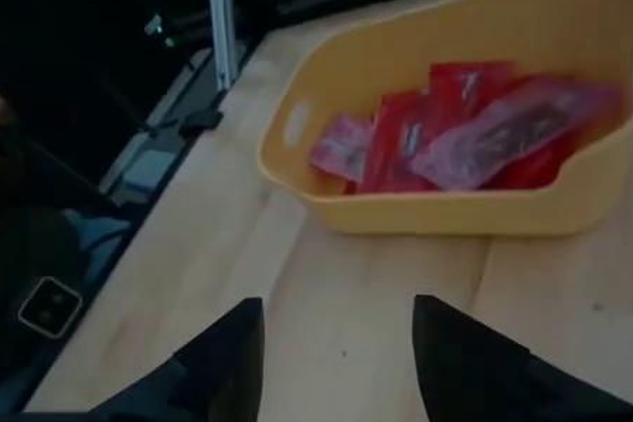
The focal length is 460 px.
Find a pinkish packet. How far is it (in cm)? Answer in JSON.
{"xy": [552, 104], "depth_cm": 27.2}
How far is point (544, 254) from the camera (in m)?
0.248
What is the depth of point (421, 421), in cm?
23.0
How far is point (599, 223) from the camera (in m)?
0.243
